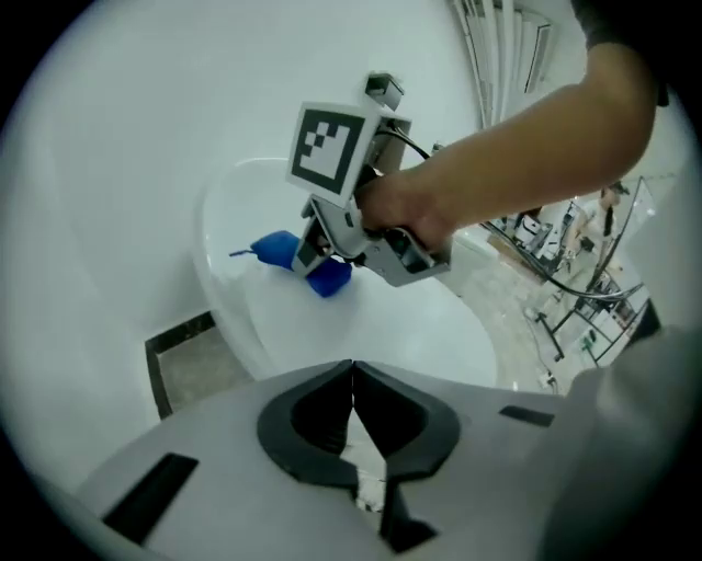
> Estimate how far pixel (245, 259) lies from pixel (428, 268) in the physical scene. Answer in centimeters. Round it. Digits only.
27
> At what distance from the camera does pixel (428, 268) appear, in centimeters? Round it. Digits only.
12
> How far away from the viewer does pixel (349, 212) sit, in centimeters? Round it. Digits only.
11
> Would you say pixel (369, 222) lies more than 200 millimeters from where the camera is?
No
